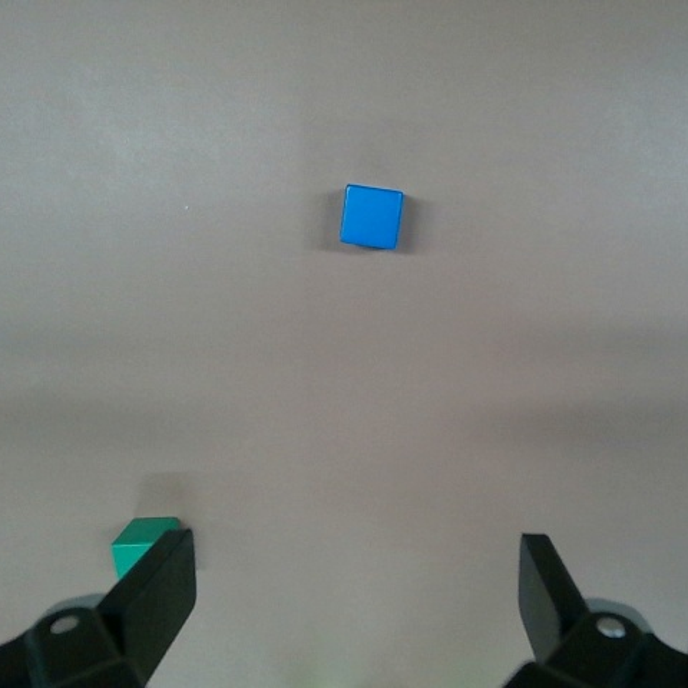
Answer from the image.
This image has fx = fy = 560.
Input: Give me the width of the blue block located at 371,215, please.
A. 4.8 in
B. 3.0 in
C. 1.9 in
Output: C. 1.9 in
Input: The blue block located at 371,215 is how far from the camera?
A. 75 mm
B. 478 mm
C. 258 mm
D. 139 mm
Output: B. 478 mm
